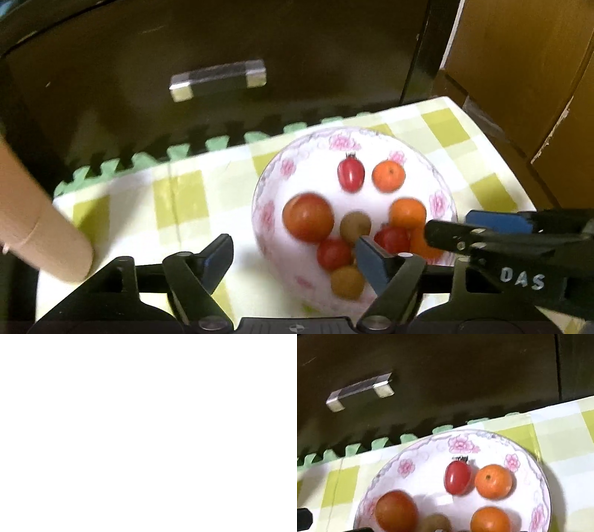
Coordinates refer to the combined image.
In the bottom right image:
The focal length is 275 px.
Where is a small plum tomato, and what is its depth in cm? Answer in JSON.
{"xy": [458, 477], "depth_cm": 25.7}
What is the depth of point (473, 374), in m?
0.28
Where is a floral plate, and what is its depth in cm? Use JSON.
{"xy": [529, 472], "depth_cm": 23.4}
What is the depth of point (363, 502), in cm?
25.8
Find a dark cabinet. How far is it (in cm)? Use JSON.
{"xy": [441, 358], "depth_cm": 26.9}
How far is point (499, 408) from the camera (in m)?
0.32
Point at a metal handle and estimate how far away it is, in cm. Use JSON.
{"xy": [359, 391], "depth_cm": 28.0}
